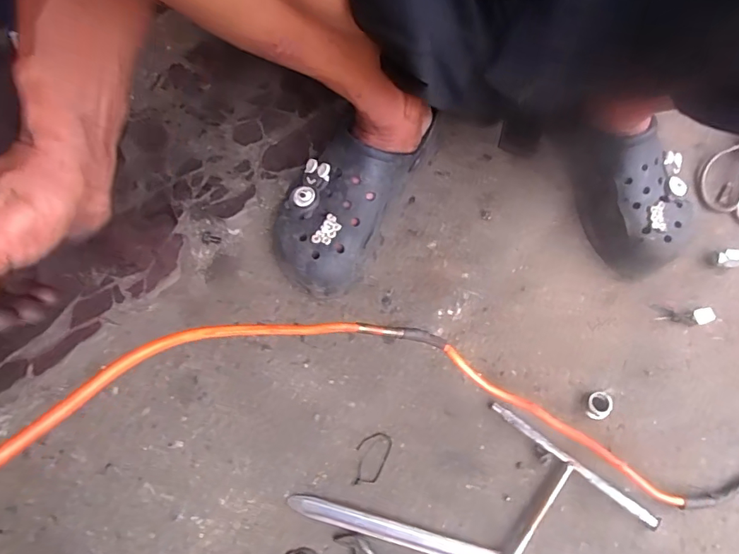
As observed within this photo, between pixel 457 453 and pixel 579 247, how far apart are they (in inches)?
10.16

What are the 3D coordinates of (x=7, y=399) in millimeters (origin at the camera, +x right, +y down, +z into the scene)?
(-319, 111, 441)

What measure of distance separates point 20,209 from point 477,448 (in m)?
0.38

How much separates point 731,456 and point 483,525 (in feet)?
0.79

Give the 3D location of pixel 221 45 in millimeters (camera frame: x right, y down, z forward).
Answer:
(-174, -275, 617)

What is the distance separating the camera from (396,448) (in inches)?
16.89

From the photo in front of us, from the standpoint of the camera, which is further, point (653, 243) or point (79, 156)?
point (653, 243)

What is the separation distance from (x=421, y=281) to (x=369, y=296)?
0.06 metres

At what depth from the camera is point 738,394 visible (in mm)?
421

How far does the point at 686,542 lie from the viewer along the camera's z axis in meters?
0.37

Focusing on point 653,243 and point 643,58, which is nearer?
point 643,58

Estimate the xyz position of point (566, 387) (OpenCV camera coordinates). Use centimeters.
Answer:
(19.7, 11.1, 44.4)

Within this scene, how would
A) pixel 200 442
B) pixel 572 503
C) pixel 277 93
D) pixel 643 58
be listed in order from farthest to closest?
1. pixel 277 93
2. pixel 200 442
3. pixel 572 503
4. pixel 643 58

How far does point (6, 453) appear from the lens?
0.717 feet

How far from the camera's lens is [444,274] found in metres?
0.48

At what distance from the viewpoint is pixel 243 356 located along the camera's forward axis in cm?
45.7

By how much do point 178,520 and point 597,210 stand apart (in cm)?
49.6

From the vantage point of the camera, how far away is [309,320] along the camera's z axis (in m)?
0.47

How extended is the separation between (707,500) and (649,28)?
37.9 centimetres

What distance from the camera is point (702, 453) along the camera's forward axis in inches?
15.72

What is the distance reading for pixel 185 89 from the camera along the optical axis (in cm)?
59.2

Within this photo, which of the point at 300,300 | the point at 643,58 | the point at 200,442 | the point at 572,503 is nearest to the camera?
the point at 643,58
